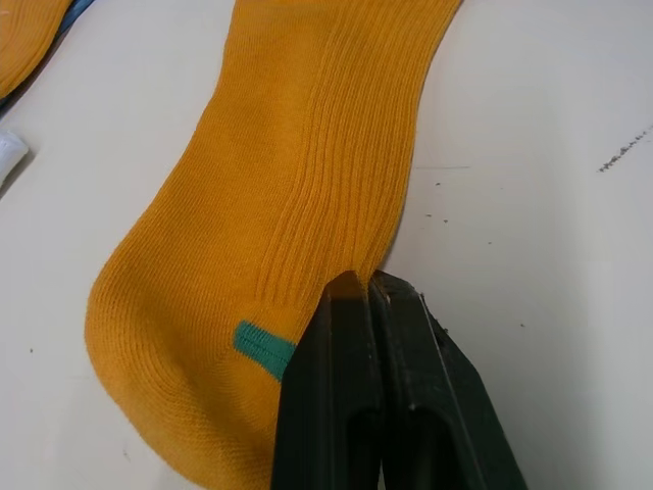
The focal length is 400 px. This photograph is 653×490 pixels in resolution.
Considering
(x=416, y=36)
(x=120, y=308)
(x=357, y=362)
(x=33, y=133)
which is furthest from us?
(x=33, y=133)

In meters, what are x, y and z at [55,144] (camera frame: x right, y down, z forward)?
(-0.126, -0.047, 0.186)

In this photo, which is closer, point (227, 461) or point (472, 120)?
point (227, 461)

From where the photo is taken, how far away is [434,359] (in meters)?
0.064

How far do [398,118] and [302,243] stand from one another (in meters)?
0.043

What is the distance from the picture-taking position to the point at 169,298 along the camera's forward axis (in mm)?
99

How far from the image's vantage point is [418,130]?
110 mm

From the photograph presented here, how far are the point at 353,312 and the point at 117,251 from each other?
66mm

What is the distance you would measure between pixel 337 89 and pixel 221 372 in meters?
0.080

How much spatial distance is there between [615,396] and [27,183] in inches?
8.71

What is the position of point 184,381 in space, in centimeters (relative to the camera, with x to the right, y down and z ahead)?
(-3.0, 2.8, 8.3)

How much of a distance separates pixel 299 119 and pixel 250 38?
0.045 meters

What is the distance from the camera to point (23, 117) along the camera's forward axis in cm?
21.0

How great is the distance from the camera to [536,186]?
0.323 feet

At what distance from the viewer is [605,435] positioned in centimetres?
7.4

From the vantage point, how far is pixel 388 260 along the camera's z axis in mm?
97

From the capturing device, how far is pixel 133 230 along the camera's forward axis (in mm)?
107

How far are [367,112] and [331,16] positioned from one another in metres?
0.038

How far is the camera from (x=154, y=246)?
10.5 centimetres

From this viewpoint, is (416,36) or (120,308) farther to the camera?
(416,36)

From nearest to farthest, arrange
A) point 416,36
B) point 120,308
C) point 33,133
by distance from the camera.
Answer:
point 120,308 → point 416,36 → point 33,133

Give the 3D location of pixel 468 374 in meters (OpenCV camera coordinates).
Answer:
(0.023, 0.021, 0.064)
